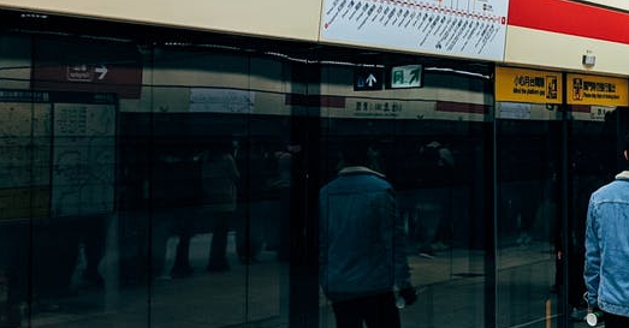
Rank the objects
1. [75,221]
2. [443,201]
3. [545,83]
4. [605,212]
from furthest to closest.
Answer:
[545,83], [443,201], [605,212], [75,221]

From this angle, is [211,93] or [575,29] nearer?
[211,93]

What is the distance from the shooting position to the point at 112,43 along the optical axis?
3449mm

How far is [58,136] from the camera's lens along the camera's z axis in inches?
131

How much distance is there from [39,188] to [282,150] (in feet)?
3.49

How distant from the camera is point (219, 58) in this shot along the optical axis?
3.79 m

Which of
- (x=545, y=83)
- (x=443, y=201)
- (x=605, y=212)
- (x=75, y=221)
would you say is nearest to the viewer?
(x=75, y=221)

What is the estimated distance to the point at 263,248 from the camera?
404 centimetres

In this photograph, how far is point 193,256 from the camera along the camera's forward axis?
3.80 metres

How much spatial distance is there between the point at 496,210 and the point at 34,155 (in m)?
2.75

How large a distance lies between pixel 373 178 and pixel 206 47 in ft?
3.66

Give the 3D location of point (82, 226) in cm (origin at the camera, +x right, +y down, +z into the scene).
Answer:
(-72, 19, 343)

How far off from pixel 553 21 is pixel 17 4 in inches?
132

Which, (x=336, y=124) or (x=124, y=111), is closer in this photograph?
(x=124, y=111)

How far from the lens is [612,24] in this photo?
6206 mm

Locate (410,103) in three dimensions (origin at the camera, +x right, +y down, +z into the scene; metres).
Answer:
(0.43, -0.27, 4.68)

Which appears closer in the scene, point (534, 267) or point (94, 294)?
point (94, 294)

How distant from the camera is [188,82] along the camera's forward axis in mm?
3699

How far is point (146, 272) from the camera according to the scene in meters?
3.65

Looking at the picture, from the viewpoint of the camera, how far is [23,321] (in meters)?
3.25

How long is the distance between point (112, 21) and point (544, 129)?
10.7ft

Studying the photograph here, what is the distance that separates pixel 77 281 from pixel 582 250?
382cm

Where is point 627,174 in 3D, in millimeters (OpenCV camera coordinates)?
(1260, 49, 4131)
